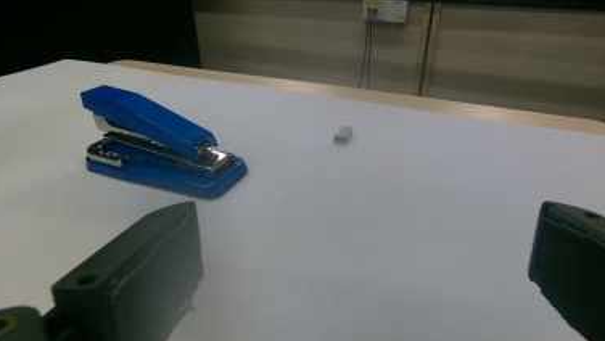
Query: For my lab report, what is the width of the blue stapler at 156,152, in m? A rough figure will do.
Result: 0.06 meters
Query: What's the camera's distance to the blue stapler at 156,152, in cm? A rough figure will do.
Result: 27 centimeters
